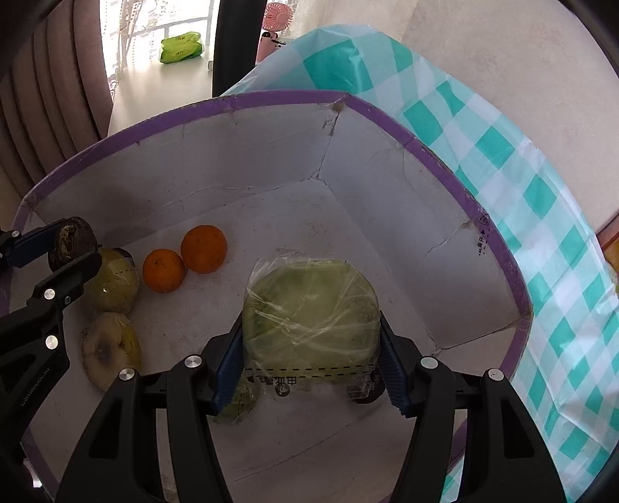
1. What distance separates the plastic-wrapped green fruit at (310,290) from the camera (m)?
0.10 m.
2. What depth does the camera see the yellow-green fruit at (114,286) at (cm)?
I'd say 14 cm.
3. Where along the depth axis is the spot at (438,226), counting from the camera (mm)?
I'd estimate 175 mm.
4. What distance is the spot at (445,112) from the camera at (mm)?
Roughly 274 mm.
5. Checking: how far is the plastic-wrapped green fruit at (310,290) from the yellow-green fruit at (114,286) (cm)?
15 cm or so.
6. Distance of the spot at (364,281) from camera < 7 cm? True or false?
false
